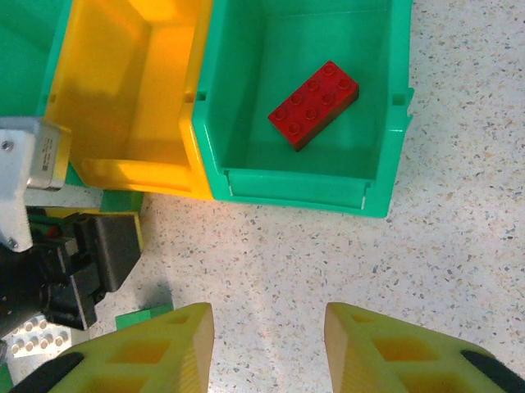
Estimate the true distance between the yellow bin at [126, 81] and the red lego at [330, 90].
Roughly 185 mm
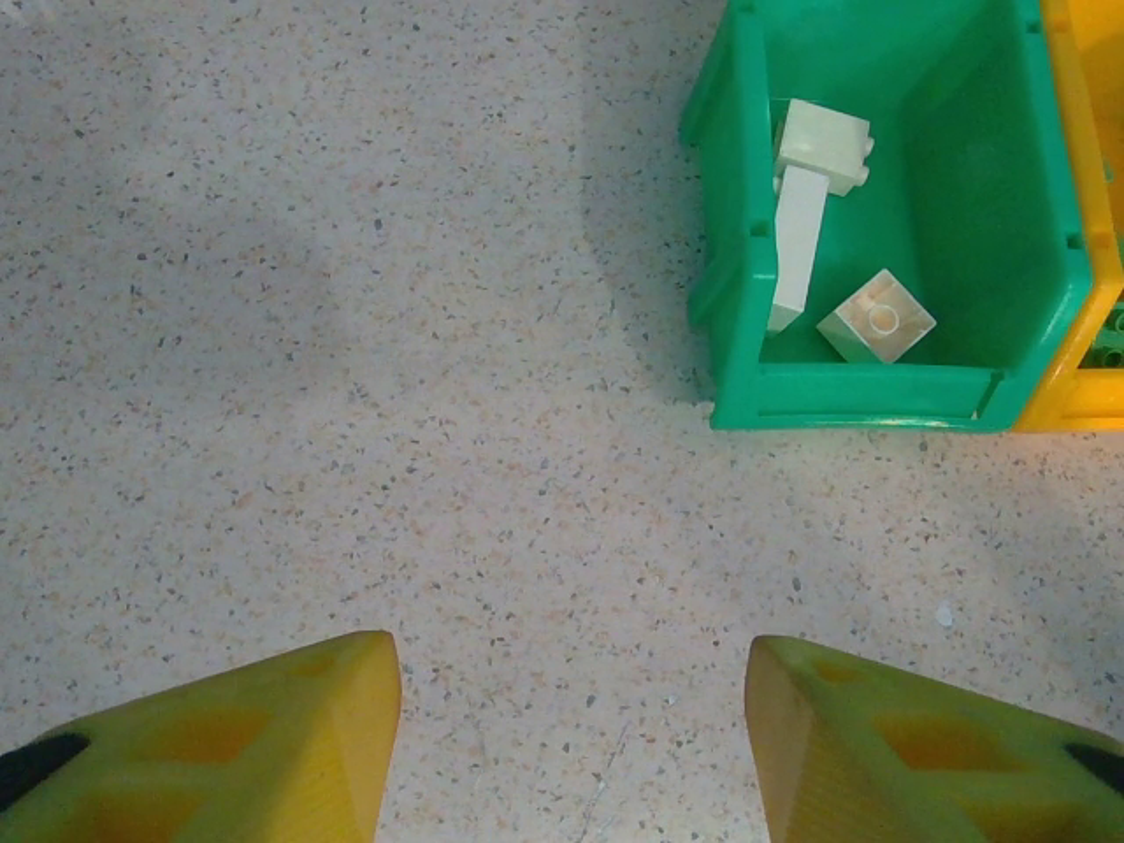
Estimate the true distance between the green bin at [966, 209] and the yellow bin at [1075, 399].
Roughly 86 mm
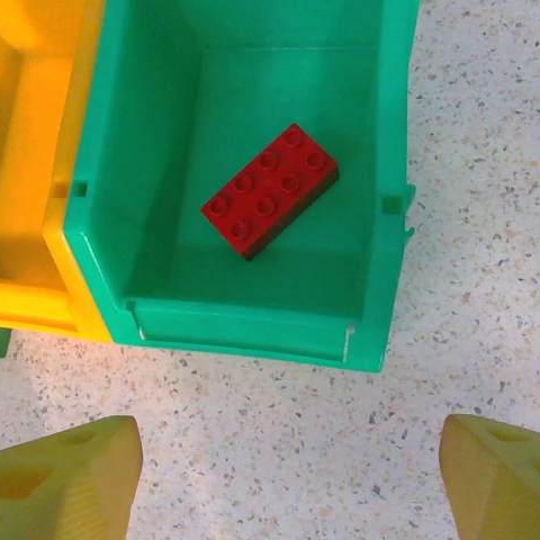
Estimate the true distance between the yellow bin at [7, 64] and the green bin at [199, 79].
Roughly 125 mm
